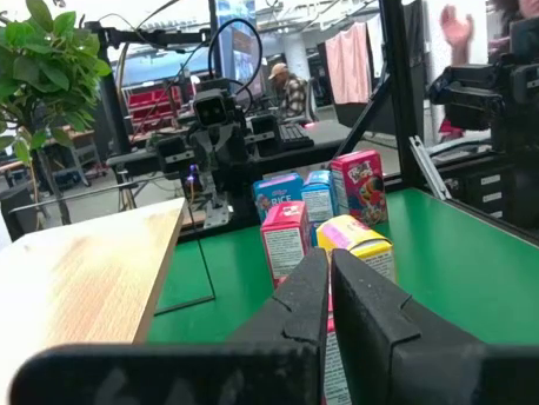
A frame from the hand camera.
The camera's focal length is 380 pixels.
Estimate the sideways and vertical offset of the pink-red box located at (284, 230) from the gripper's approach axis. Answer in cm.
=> left: 2.1, then down: 10.8
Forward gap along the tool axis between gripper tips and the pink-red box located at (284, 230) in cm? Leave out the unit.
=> 25.8
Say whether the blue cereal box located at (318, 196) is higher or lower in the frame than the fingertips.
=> higher
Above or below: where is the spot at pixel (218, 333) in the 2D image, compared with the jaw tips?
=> below
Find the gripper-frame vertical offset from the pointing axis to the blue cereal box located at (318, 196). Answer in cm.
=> down: 11.1
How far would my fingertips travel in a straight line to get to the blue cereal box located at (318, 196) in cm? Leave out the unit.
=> 38.7
